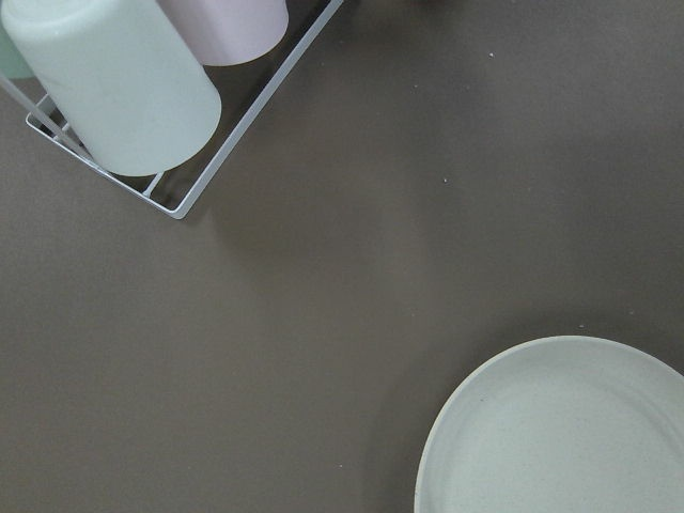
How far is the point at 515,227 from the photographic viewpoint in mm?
346

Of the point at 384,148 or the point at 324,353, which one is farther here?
the point at 384,148

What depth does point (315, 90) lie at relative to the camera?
369 millimetres

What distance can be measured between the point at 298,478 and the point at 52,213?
24.5 cm

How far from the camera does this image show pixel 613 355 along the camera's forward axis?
308 millimetres

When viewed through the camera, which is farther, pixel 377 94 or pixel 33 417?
pixel 377 94

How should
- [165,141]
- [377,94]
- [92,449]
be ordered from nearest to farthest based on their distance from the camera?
1. [165,141]
2. [92,449]
3. [377,94]

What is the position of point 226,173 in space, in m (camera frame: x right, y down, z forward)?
(-0.083, -0.061, 0.353)

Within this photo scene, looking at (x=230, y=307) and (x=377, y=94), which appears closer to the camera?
(x=230, y=307)

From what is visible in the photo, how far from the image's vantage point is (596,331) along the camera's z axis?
330mm

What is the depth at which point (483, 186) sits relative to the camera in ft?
1.156

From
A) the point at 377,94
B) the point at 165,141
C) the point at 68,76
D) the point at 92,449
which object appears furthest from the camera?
the point at 377,94

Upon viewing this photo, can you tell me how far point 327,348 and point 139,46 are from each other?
20.2 cm

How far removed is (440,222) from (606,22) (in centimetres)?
21.4

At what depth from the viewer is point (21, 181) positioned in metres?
0.351

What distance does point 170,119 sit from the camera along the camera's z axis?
0.788ft

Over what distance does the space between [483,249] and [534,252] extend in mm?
35

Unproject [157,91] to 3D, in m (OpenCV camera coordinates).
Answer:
(-0.085, -0.077, 0.229)

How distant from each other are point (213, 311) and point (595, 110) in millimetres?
311

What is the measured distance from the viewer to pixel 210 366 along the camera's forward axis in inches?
12.66

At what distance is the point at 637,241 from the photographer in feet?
1.129

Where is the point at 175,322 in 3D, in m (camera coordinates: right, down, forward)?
(-0.110, 0.041, 0.328)

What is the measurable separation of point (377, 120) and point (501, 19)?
131 millimetres
